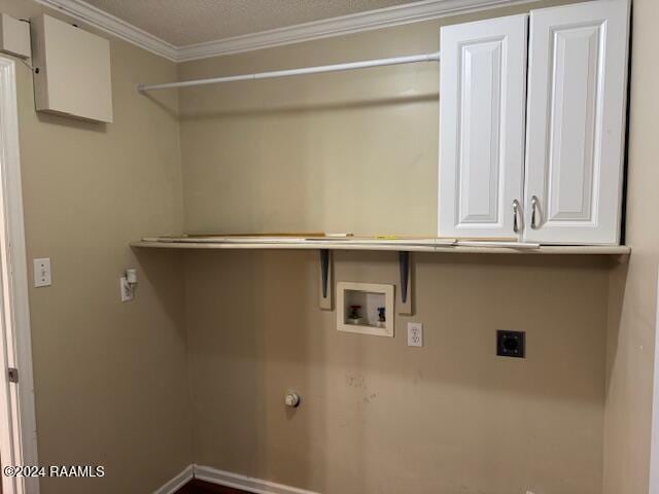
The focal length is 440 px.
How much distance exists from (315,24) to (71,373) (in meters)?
1.86

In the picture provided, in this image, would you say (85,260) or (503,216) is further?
(85,260)

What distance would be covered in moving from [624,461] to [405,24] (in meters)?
1.83

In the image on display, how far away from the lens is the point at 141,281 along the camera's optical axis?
2191mm

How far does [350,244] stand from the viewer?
1700 millimetres

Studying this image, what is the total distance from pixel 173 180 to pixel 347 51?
1.13 meters

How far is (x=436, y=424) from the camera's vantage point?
199 cm

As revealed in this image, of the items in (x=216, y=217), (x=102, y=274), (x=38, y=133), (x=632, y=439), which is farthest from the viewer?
(x=216, y=217)

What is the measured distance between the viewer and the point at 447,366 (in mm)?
1944

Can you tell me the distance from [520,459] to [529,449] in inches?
2.4

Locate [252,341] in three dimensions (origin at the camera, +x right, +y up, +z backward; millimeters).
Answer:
(-405, -497, -2322)

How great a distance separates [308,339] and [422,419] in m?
0.65

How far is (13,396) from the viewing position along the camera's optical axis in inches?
64.8

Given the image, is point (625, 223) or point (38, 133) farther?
point (38, 133)

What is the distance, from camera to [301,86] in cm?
212

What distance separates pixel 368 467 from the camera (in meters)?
2.13

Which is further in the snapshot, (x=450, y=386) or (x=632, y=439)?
(x=450, y=386)

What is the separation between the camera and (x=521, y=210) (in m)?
1.49

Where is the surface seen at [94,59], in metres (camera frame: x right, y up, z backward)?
(-0.97, 0.78, -1.82)

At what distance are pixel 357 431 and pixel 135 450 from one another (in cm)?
110

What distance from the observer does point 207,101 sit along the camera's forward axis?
2316mm

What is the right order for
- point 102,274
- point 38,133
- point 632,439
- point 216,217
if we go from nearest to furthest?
1. point 632,439
2. point 38,133
3. point 102,274
4. point 216,217

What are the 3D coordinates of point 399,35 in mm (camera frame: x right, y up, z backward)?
(305, 929, -1932)
